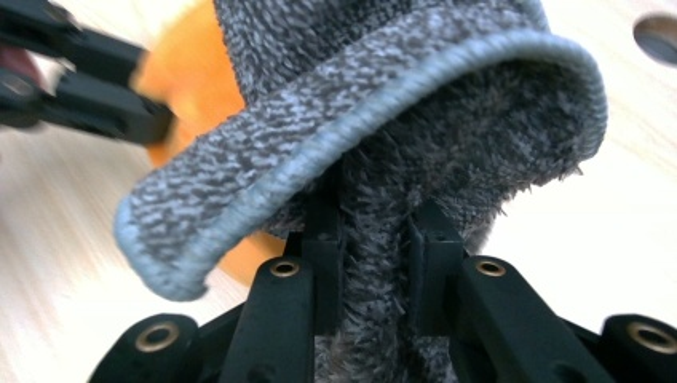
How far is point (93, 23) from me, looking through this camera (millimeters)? Somewhere near 257 mm.
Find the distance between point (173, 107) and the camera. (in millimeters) It's 132 mm away.
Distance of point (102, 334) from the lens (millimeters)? I'd estimate 175 mm.
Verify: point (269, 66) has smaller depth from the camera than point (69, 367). Yep
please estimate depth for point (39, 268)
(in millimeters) I'd say 187 mm.
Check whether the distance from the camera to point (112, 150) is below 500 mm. Yep
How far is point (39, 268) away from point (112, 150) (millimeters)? Straight line: 76 mm.
